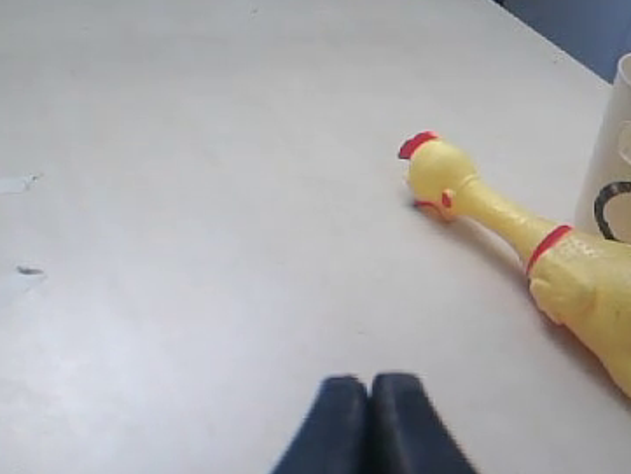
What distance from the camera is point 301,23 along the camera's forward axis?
95.3 cm

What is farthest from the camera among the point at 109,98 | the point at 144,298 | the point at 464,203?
the point at 109,98

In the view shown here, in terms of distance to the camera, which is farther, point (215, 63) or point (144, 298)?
point (215, 63)

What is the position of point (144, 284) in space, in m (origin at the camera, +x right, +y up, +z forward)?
(-0.110, -0.030, 0.568)

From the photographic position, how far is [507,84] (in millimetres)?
902

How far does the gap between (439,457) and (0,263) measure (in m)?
0.521

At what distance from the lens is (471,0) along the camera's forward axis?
1092 mm

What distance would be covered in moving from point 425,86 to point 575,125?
156mm

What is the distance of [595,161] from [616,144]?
0.031 metres

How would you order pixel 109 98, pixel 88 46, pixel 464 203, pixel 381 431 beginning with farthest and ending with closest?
pixel 88 46 > pixel 109 98 > pixel 464 203 > pixel 381 431

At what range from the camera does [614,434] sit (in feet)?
1.692

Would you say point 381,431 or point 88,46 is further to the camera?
point 88,46

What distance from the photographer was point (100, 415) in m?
0.479

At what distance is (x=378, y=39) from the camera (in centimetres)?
95.0

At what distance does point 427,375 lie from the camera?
53.4 centimetres

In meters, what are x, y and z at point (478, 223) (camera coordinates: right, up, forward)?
(0.129, 0.011, 0.678)

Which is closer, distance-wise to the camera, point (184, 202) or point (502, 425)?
point (502, 425)

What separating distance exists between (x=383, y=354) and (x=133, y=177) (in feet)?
0.812

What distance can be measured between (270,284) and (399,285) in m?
0.091

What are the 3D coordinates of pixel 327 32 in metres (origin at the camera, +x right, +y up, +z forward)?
(0.013, 0.225, 0.942)

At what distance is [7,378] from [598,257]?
366mm

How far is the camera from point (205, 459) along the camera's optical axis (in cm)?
46.4

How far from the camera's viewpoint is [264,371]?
52.0 centimetres
